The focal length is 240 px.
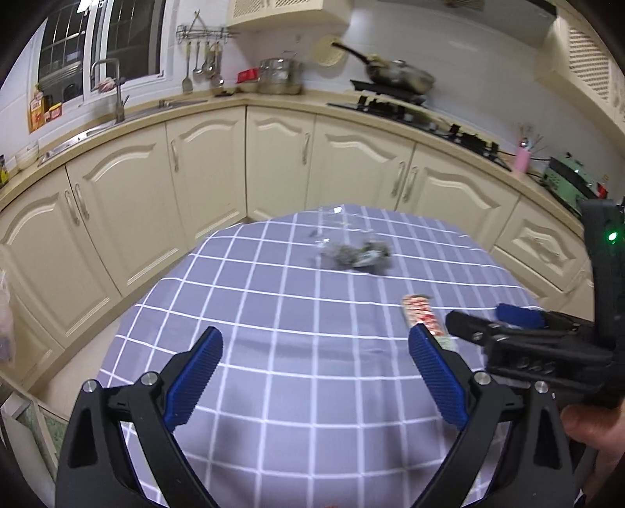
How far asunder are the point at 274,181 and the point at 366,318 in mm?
1038

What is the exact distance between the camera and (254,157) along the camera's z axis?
3.614ft

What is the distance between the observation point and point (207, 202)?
3.537ft

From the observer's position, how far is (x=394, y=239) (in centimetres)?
30.6

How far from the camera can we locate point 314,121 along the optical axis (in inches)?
32.97

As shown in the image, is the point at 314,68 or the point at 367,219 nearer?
the point at 367,219

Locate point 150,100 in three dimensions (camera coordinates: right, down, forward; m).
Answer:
(-0.959, -0.938, 0.919)

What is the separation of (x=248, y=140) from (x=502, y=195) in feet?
3.698

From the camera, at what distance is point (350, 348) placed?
0.613 feet

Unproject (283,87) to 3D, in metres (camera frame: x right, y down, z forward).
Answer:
(-0.183, -1.019, 1.136)

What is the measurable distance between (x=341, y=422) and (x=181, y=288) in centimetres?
18.5

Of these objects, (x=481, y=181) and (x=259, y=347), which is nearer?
(x=259, y=347)

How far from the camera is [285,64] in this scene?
1.030 meters

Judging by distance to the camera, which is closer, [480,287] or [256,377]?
[256,377]

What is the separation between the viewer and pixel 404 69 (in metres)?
0.694

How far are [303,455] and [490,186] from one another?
0.840 meters

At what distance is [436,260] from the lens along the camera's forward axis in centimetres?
28.5

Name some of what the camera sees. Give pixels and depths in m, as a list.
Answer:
- counter [286,100]: 0.866 m
